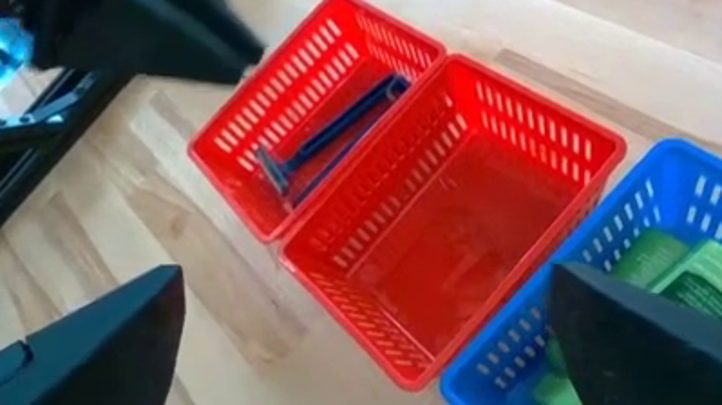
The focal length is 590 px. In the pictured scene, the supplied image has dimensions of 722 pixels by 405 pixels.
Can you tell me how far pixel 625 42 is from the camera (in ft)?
1.177

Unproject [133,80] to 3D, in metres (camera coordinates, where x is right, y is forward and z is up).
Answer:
(-0.220, 0.553, 0.117)

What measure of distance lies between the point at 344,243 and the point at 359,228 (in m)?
0.012

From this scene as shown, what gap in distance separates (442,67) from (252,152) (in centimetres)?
15.8

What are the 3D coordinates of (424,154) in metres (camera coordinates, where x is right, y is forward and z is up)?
(0.038, 0.361, 0.029)

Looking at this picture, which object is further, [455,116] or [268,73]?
[268,73]

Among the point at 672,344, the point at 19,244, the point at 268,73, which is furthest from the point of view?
the point at 19,244

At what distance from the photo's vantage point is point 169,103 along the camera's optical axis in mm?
514

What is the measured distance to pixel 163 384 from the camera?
94 mm

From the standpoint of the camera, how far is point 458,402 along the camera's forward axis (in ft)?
0.830

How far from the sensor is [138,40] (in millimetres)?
223

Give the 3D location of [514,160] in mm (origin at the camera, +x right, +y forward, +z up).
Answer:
(90, 353, 25)

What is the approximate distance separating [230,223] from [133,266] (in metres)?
0.092

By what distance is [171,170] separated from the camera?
47.8 cm

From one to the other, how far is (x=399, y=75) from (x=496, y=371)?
0.690 feet

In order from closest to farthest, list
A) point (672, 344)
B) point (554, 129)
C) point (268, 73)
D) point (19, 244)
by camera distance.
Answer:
point (672, 344) < point (554, 129) < point (268, 73) < point (19, 244)

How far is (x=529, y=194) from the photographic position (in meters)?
0.341

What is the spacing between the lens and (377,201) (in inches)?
13.98

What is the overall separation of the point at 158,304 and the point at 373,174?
25.8 centimetres

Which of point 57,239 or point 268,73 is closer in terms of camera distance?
point 268,73

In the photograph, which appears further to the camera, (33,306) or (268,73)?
(33,306)

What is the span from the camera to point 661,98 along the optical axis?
1.099 feet

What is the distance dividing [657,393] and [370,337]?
0.214 meters
